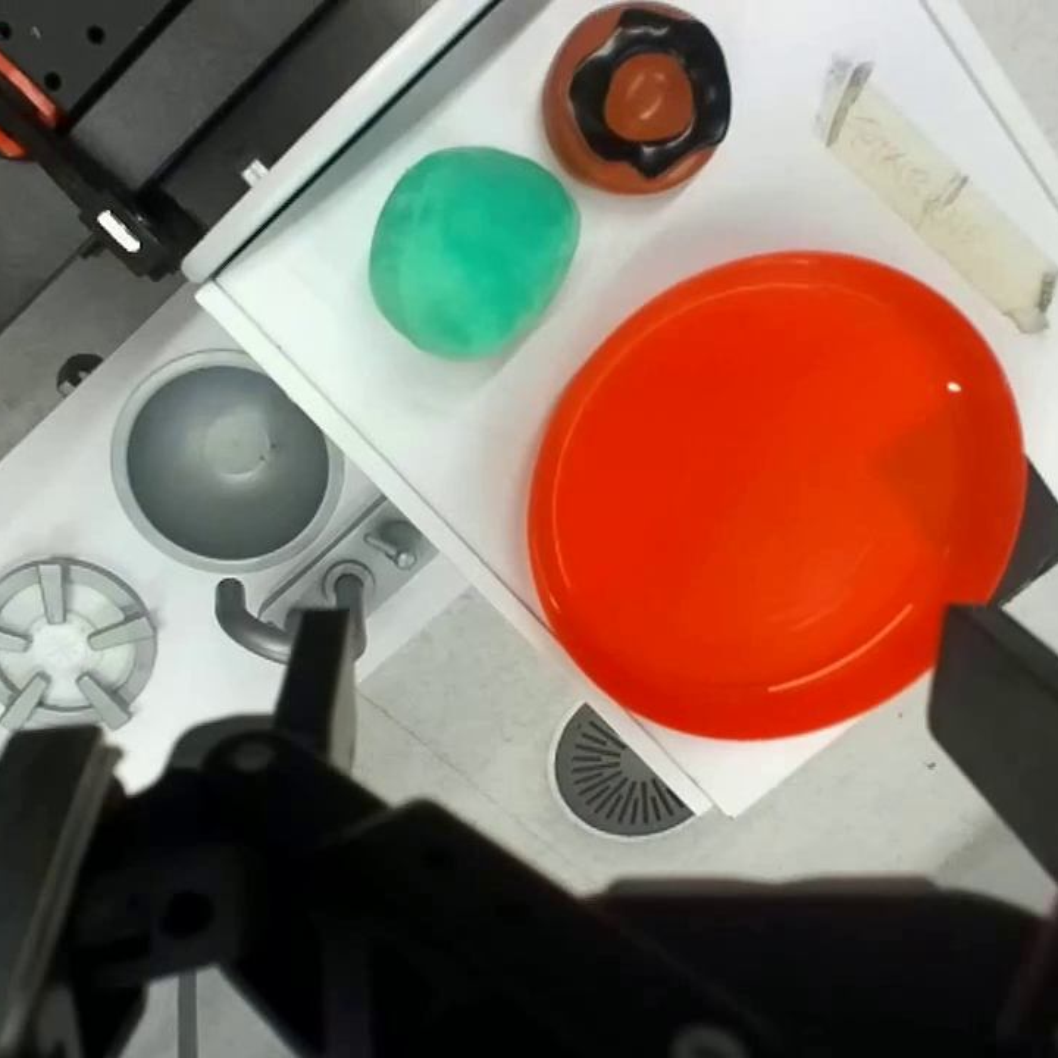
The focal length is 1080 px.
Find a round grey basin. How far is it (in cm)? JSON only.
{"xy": [229, 468], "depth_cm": 81.0}
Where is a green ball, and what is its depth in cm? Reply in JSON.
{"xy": [478, 222], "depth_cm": 31.7}
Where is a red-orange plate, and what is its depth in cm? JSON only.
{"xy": [779, 504], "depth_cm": 40.5}
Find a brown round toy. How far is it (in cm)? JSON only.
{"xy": [635, 97], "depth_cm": 34.1}
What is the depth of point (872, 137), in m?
0.375
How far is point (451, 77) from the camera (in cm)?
35.8
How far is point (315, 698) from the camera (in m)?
0.128
